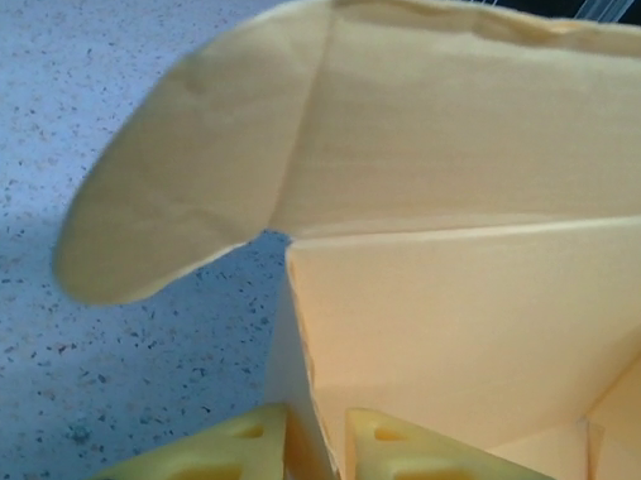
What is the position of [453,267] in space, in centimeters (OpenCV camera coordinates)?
(2.7, 0.6, 10.0)

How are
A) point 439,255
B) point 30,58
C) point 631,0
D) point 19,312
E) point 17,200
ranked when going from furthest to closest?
point 631,0 > point 30,58 > point 17,200 > point 19,312 > point 439,255

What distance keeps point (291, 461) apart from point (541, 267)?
70 mm

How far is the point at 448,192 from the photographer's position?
0.083 meters

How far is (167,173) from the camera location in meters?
0.059

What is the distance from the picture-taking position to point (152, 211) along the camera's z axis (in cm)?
6.2

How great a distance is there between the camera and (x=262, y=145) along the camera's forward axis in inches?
2.40

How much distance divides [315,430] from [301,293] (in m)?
0.024

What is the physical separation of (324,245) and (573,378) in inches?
4.82

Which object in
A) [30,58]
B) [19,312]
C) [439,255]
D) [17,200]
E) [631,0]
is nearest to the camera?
[439,255]

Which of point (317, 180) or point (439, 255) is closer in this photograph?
point (317, 180)

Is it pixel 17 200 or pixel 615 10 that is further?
pixel 615 10

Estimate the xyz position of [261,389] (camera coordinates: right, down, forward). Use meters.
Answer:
(-0.024, 0.059, 0.193)

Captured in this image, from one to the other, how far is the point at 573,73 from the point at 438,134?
20mm

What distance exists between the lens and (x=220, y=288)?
0.219 metres

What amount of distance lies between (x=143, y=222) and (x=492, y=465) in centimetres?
5.8

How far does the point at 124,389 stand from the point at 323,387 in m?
0.099

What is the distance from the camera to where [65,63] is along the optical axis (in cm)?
29.2

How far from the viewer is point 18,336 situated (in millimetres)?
176

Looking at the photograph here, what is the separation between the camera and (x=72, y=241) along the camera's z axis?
0.196 feet

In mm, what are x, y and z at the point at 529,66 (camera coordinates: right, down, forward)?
(27, -22, 64)

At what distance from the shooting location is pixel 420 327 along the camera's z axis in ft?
0.361

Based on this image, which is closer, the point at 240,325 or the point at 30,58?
the point at 240,325
